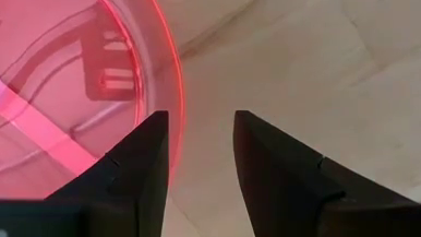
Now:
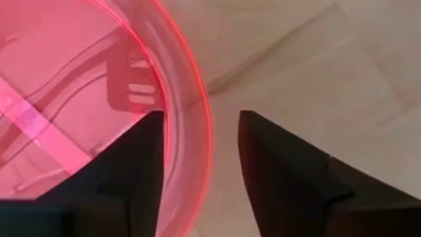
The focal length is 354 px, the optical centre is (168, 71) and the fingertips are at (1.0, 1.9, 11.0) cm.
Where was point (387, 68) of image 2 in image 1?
[362, 26]
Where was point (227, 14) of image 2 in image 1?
out of view
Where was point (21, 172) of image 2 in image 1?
out of view
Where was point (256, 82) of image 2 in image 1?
[230, 43]
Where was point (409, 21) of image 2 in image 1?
out of view
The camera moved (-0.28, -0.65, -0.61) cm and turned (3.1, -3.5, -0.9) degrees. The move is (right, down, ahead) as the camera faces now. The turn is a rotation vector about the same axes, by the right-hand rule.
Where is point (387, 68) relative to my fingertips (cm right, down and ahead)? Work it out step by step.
In image 1: (362, 26)
Lens distortion: small
With the camera's turn undone = (362, 26) rotated by (-3.1, 3.5, 0.9) degrees = (391, 47)
Parallax in y = 47 - 68 = -21 px
Pixels from centre = 47 - 71 = -24 px
Depth = (focal length * move down - pixels from centre * move ahead) / parallax = (354 * (-0.65) - (-24) * (-0.61)) / (-21) = (-230.1 - 14.64) / (-21) = -244.74 / (-21) = 11.7 cm
Right of the camera = (x - centre x) * depth / focal length = (387 - 168) * 11.7 / 354 = 7.2 cm
Down from the camera = (y - centre y) * depth / focal length = (68 - 71) * 11.7 / 354 = -0.1 cm
From the fingertips = (right, down, depth) - fingertips = (7.2, -0.1, 11.7) - (1.0, 1.9, 11.0) = (6.2, -2.0, 0.7) cm
Would the fingertips close on that exact spot? no
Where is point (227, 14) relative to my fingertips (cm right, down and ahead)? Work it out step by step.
In image 1: out of view, so can't triangulate
Depth by eye ~ 12.9 cm
Right of the camera = (x - centre x) * depth / focal length = (227 - 168) * 12.9 / 354 = 2.1 cm
Down from the camera = (y - centre y) * depth / focal length = (14 - 71) * 12.9 / 354 = -2.1 cm
From the fingertips = (right, down, depth) - fingertips = (2.1, -2.1, 12.9) - (1.0, 1.9, 11.0) = (1.1, -4.0, 1.9) cm
Would the fingertips close on that exact spot? no
